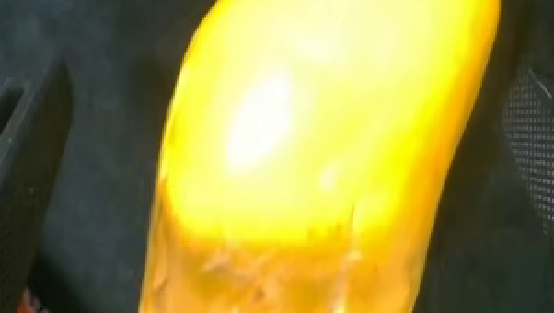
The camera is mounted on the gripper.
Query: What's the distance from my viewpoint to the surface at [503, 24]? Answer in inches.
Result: 4.9 inches
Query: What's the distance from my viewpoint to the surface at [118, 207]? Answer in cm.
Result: 15.5 centimeters
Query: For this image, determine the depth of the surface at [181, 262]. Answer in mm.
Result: 120 millimeters
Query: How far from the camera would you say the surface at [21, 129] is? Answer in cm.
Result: 10.8 centimeters
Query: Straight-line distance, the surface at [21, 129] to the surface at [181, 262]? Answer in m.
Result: 0.040 meters
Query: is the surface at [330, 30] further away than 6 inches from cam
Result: no
